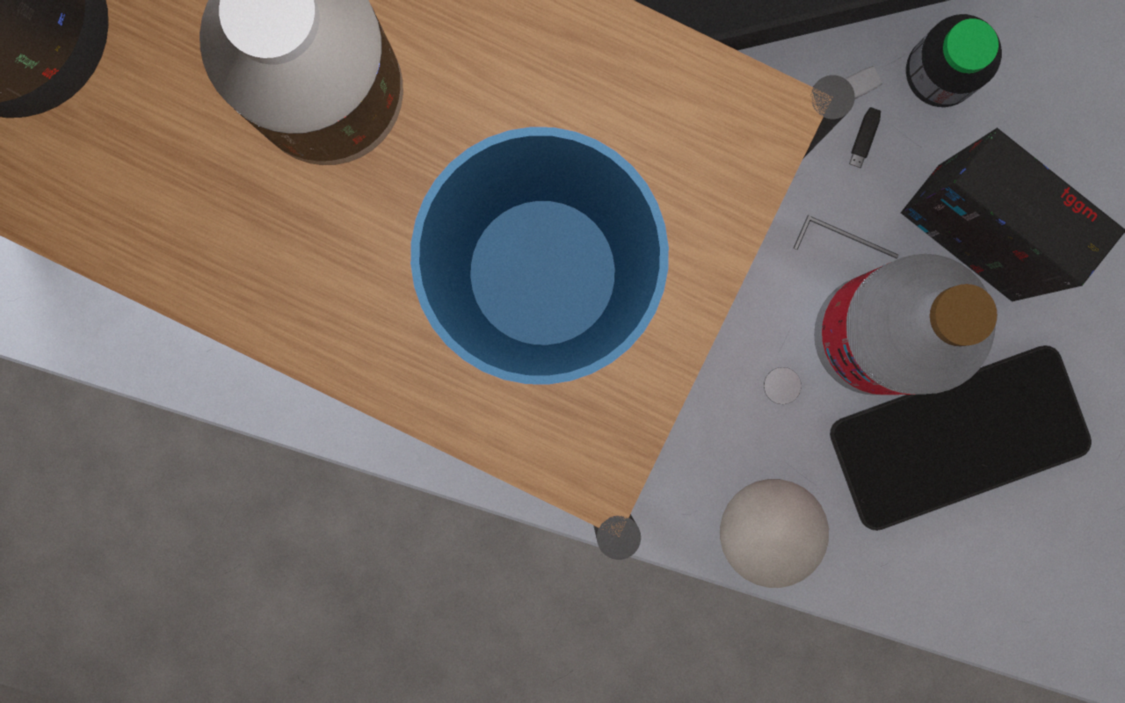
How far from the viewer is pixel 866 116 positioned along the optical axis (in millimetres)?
1306

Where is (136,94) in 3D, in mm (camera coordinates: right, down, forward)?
(-167, -101, 815)

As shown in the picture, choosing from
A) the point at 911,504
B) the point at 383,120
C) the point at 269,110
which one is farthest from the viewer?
the point at 911,504

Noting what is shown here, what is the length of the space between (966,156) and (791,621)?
93.7cm

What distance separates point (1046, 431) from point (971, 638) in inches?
5.43

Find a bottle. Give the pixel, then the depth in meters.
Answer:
(305, 73), 0.677 meters

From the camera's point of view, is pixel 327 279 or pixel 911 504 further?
pixel 911 504

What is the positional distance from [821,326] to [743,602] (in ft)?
2.63

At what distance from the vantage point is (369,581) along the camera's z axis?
2033 millimetres

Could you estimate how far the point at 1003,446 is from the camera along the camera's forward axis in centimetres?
129.9

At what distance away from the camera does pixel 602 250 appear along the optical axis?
809mm

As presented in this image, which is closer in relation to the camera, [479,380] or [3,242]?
[479,380]

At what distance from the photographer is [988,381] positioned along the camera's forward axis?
1.30m

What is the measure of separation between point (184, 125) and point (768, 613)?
131.2 centimetres

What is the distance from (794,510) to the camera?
1245mm

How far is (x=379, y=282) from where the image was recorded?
2.668ft

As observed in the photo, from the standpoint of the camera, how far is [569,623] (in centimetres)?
203.2

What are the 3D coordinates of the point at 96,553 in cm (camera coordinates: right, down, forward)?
(-45.7, 19.8, 203.4)
